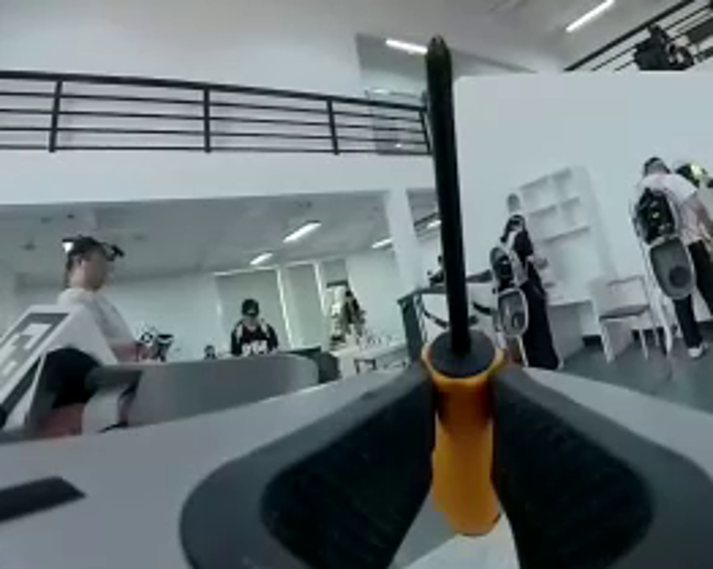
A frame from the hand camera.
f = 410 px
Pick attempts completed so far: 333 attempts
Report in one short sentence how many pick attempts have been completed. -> 333 attempts have been completed so far.
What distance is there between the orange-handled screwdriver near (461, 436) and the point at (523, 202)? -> 4.41 metres
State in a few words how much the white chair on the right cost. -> Can't tell from the photo.
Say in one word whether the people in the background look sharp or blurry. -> Blurry
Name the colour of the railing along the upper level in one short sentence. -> The railing is black.
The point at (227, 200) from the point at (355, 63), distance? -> 2.50 metres
